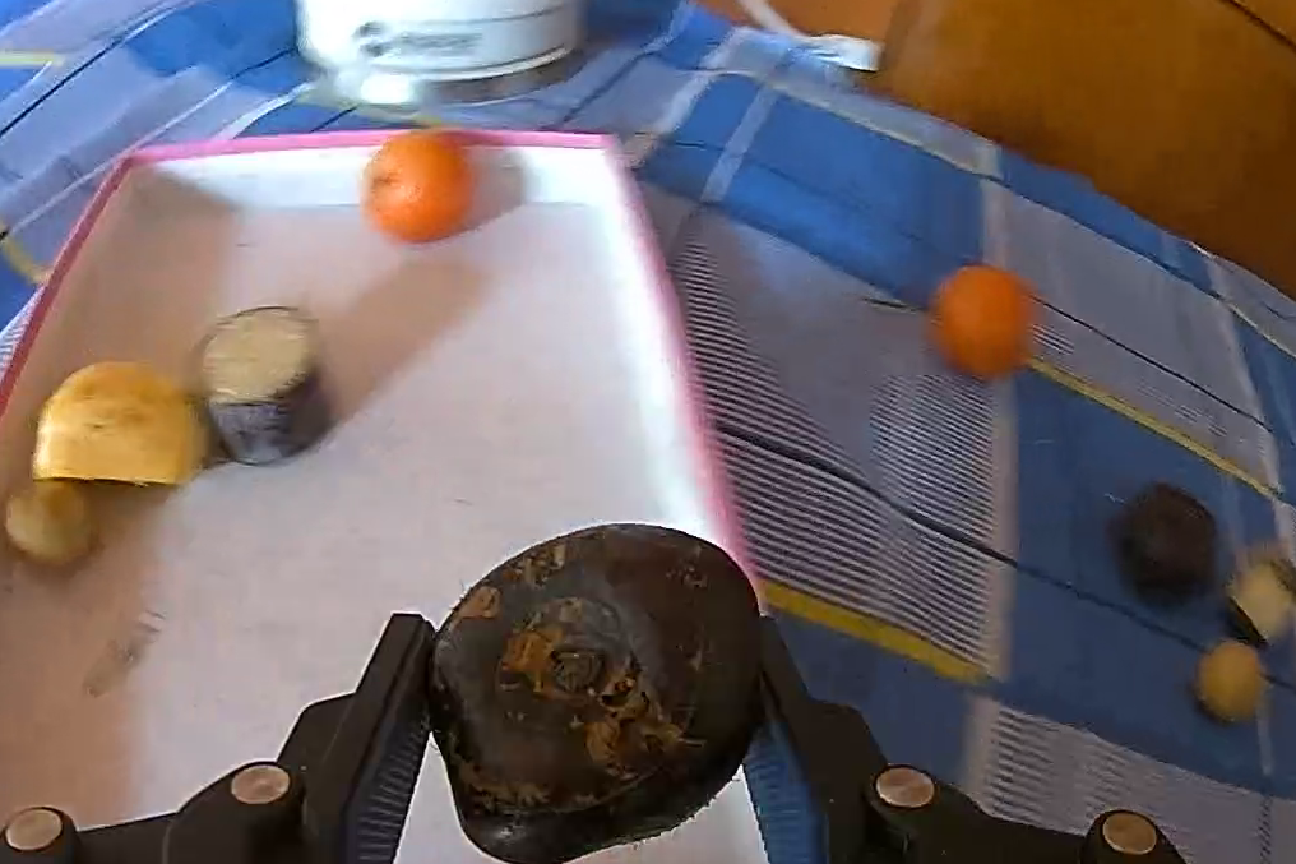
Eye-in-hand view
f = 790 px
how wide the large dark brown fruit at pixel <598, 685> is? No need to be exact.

approximately 46 millimetres

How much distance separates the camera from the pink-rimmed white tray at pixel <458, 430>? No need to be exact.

approximately 214 millimetres

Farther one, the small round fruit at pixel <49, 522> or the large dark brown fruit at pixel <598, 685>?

the small round fruit

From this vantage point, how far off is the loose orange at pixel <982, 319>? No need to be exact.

approximately 250 millimetres

